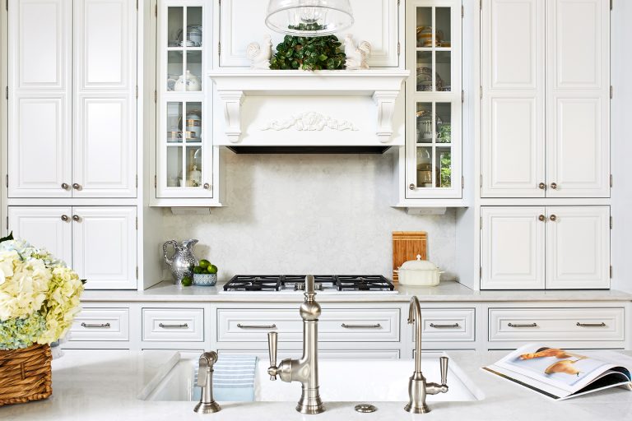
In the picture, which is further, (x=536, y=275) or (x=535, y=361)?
(x=536, y=275)

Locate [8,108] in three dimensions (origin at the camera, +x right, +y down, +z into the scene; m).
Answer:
(-1.67, -0.55, 2.92)

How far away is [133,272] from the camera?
2930mm

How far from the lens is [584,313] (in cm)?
281

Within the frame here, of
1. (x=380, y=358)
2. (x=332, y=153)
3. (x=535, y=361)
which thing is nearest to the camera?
(x=535, y=361)

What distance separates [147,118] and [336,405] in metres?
2.20

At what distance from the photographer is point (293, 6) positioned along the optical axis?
1.60 m

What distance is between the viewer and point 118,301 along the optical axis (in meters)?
2.78

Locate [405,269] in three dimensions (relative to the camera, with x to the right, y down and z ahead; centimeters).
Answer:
(52, 34, 314)

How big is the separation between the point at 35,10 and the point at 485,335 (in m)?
2.97

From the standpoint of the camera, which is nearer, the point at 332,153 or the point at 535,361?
the point at 535,361

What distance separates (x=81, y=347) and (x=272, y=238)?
1.23m

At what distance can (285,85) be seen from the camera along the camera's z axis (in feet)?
9.43

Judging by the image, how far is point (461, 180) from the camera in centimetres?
307

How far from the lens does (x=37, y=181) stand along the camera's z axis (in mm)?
2922

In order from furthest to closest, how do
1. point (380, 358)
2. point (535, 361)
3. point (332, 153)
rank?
point (332, 153) > point (380, 358) > point (535, 361)

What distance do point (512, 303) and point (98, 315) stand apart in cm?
215

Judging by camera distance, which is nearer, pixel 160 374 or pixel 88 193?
pixel 160 374

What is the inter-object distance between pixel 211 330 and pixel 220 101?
4.13 ft

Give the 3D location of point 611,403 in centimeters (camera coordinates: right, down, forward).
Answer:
(72, 47, 131)

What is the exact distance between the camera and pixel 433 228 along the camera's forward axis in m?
3.38

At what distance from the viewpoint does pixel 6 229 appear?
2.95 m

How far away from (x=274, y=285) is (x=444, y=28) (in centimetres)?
177
